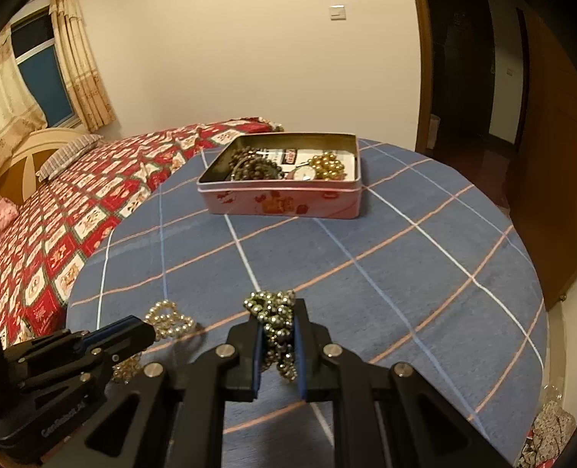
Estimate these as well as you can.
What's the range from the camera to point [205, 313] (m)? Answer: 0.190 meters
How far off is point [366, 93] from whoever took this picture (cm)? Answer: 110.6 centimeters
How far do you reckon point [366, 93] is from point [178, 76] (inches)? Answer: 57.3 inches
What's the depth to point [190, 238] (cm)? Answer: 26.7 centimeters
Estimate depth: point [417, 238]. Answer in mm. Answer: 221 millimeters
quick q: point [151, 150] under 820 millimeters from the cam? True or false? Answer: true
